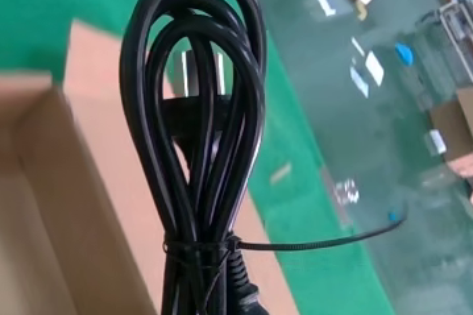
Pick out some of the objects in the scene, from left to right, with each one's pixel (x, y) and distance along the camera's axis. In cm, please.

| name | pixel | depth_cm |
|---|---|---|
| white paper sheet | [372, 63] | 374.9 |
| blue plastic piece | [405, 53] | 445.2 |

